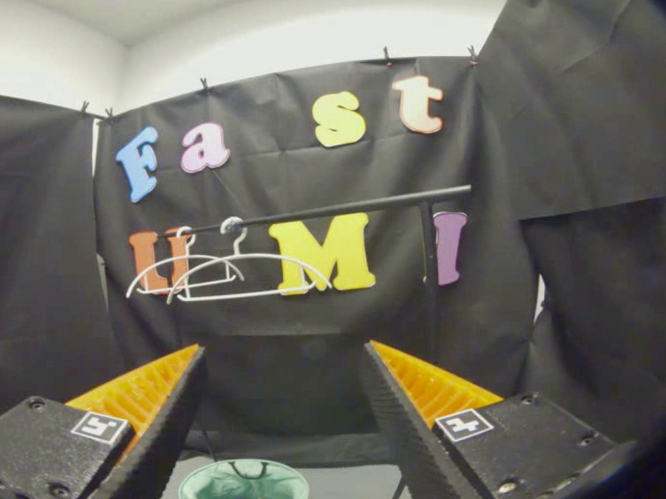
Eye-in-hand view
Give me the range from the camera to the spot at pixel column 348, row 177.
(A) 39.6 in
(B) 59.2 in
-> A
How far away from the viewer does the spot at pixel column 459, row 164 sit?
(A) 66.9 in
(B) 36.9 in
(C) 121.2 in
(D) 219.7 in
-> B
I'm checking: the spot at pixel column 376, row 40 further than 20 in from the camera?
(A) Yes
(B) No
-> A
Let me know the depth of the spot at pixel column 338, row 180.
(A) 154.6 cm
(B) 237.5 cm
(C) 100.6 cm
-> C
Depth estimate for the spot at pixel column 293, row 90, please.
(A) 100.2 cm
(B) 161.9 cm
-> A
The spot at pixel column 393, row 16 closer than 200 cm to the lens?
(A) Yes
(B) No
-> A
